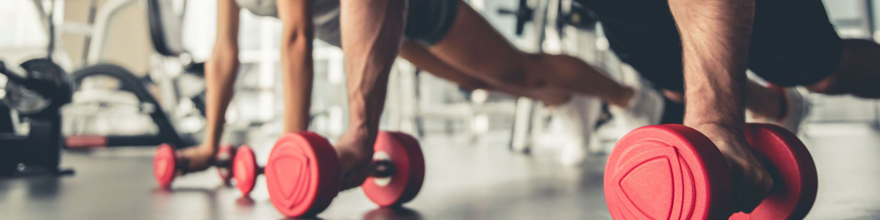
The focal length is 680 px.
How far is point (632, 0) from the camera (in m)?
1.307
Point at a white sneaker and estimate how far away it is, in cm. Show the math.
Position in the image: (575, 126)
Opposite edges: (567, 164), (581, 95)
Size in the image = √((581 − 567)² + (164 − 95)²) = 70 px
Physical size ≈ 23.0 cm
Depth = focal length × physical size / size in the image = 680 × 23.0 / 70 = 223.4 cm
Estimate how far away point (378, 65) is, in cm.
122.2
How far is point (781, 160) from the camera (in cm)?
94.6
